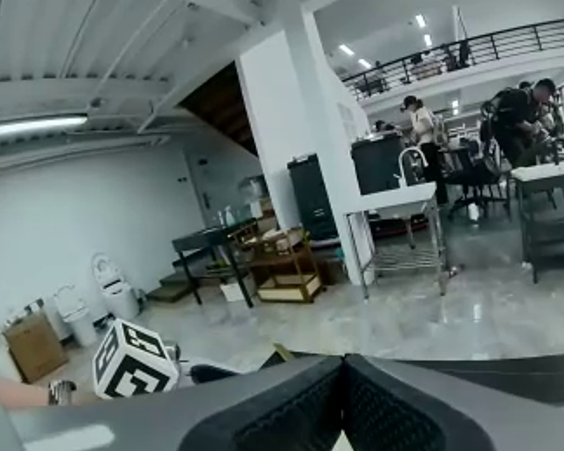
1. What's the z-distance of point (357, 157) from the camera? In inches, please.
It's roughly 98 in from the lens.
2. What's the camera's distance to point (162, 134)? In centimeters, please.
About 469 cm.
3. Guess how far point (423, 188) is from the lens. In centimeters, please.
Its depth is about 186 cm.
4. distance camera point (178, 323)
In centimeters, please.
About 303 cm.
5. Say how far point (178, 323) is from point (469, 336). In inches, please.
117 in or so.
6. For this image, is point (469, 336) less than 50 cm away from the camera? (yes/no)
no
